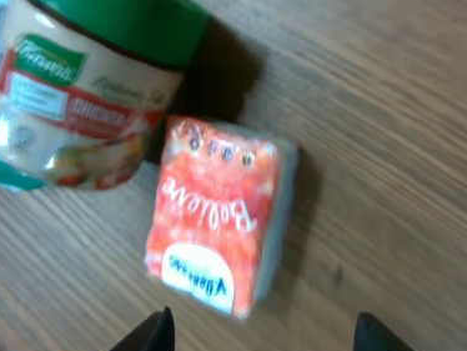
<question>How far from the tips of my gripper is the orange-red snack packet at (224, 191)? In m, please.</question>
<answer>0.07</answer>
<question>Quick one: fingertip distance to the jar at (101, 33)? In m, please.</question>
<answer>0.11</answer>
